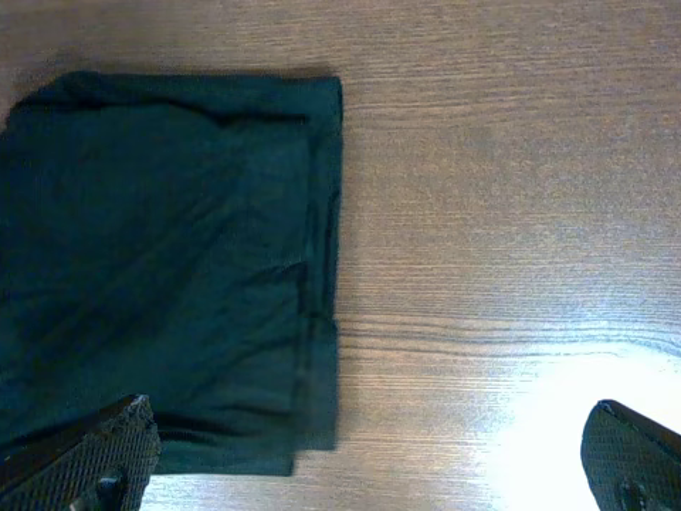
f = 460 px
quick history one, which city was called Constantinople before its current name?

Istanbul was formerly called Constantinople.

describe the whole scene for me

A dark green-blue piece of folded cloth lies on the left side of a brown wood-grain surface. The right side is bare apart from a bright glare patch near the lower right. Dark, ridged gripper fingertips show in both bottom corners.

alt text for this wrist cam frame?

Dark folded fabric lying on a brown wood-grain surface, seen from a gripper camera.

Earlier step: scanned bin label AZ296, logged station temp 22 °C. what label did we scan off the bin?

AZ296

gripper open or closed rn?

Open, fingers wide apart

Is the spot at pixel x=512, y=196 at a shallower depth than the point at x=134, y=256? Write 1 for yes and 0 for no.

1

